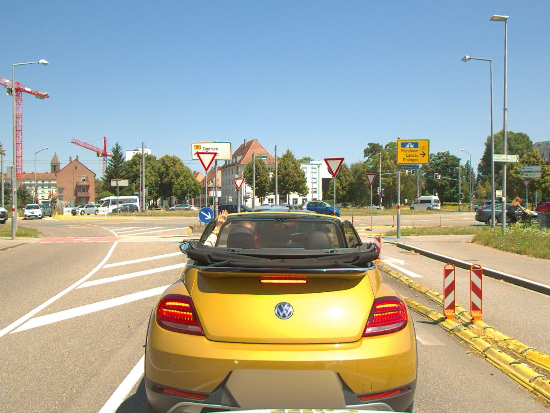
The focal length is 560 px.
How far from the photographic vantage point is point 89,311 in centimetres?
817

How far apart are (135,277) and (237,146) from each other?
564 inches

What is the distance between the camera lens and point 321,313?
3296mm

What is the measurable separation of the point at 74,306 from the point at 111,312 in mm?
956

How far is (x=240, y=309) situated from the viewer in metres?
3.36

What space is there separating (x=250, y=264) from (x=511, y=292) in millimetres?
7917

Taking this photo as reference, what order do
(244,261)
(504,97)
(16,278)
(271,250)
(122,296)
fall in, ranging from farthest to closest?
(504,97) > (16,278) > (122,296) > (271,250) > (244,261)

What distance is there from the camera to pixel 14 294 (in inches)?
401

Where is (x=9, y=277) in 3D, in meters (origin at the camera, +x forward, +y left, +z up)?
(12.96, 6.14, -1.56)

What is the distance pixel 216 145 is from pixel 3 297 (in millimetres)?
16387

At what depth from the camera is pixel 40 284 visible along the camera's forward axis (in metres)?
11.5

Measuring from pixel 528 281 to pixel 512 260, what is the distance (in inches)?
140

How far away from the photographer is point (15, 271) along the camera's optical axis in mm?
14129

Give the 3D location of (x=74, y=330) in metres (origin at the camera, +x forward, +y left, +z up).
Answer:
(6.87, 2.46, -1.45)

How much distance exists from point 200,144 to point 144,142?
47170 mm

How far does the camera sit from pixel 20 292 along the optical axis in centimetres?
1036

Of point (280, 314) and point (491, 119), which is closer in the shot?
point (280, 314)

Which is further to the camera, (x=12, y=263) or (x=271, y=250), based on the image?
(x=12, y=263)

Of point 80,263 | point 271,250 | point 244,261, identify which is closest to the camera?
point 244,261

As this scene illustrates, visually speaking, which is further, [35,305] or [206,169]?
[206,169]

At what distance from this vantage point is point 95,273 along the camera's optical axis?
13036 millimetres

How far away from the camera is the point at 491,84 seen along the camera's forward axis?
107ft

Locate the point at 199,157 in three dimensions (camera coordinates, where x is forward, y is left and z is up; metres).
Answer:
(21.28, 2.90, 1.77)
